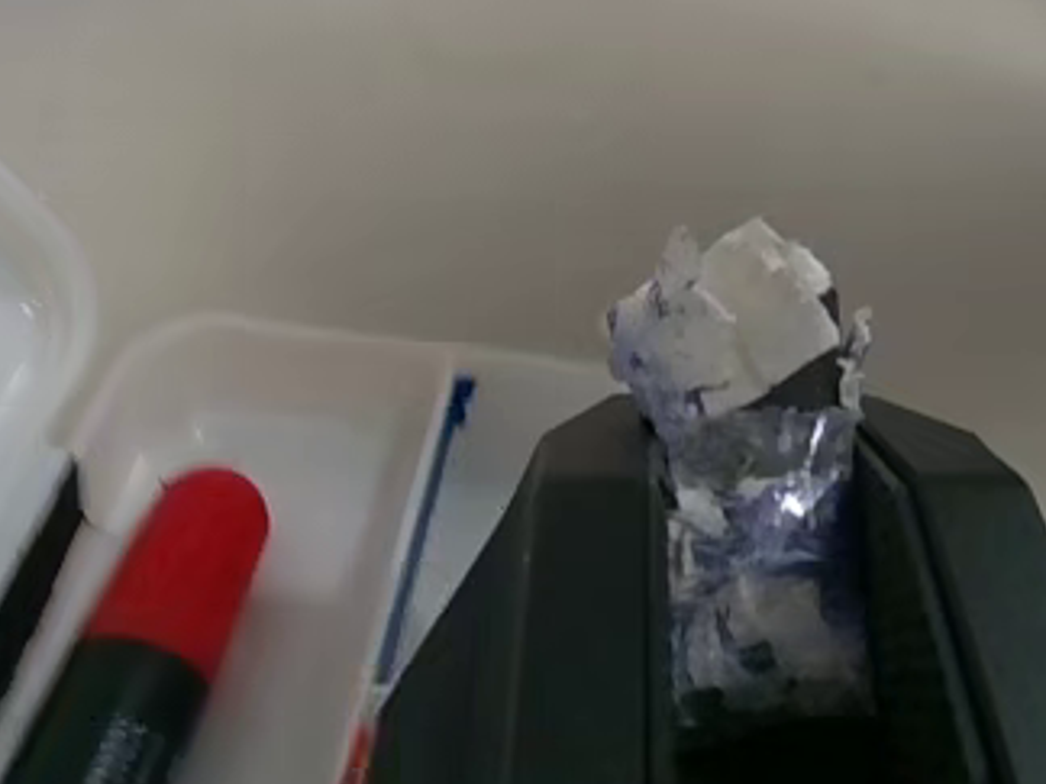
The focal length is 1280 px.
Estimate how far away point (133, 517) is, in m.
0.188
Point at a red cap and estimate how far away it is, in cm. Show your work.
Pixel: (175, 595)
Opposite edges: (129, 544), (248, 588)
Size in the image = sqrt((248 - 129)^2 + (588 - 544)^2) = 127 px
Real size ≈ 1.7 cm
Depth = focal length * real size / size in the image = 1280 * 1.7 / 127 = 17.1 cm
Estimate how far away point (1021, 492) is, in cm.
7.6
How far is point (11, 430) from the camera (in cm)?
17.9
